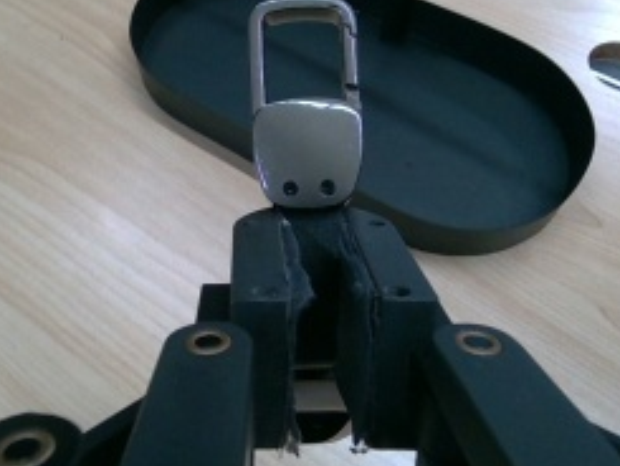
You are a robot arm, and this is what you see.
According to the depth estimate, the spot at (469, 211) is 32 cm from the camera.
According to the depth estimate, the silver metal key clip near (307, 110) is 11 cm from the camera.
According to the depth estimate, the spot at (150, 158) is 33 cm from the camera.
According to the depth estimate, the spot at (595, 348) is 29 cm from the camera.
